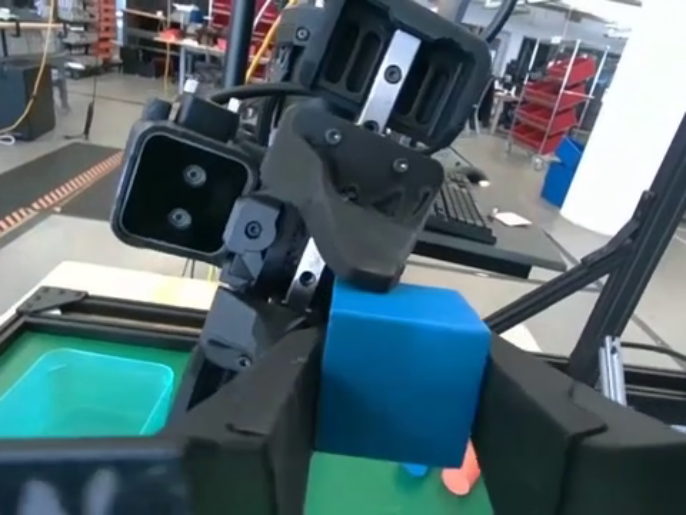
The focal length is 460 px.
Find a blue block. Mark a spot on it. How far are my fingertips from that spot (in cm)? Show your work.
Where the fingertips would meet: pixel (389, 342), depth ≈ 11.0 cm
Blue block: pixel (402, 375), depth ≈ 8.7 cm
Ahead = object depth - fingertip depth = 8.7 - 11.0 = -2.3 cm
Right of the fingertips ≈ 0.0 cm
Down from the fingertips ≈ 0.2 cm
Distance = sqrt(ahead^2 + right^2 + down^2) = sqrt((-2.3)^2 + 0.0^2 + 0.2^2) = 2.3 cm
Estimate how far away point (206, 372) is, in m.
0.19
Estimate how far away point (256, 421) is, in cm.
6.2
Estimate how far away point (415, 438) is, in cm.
8.9
